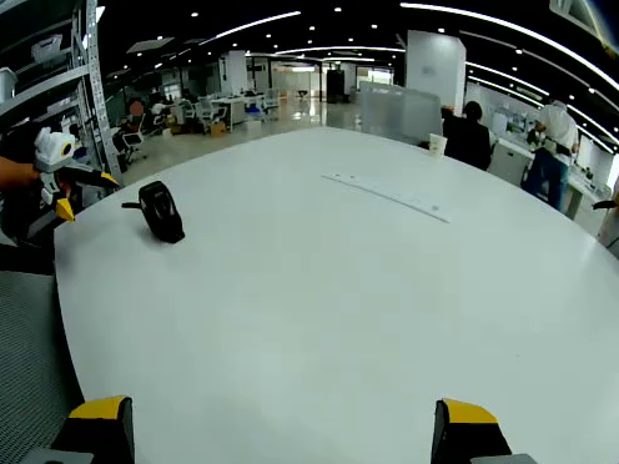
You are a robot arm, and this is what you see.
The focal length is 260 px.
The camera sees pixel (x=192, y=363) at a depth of 0.208m.
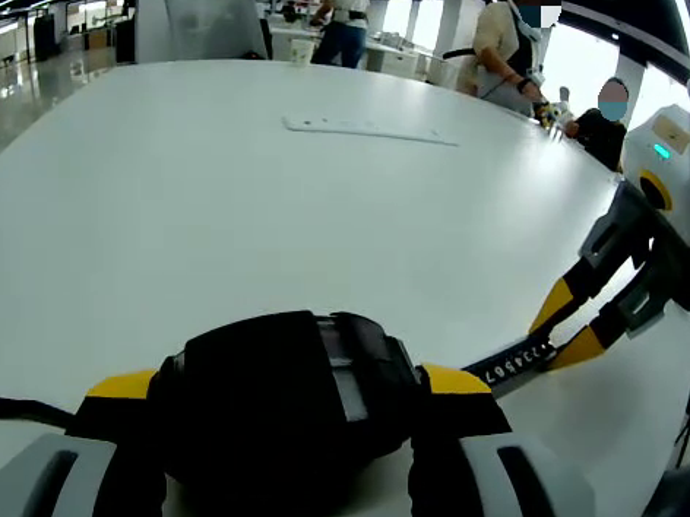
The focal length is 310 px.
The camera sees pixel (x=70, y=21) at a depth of 2.480m.
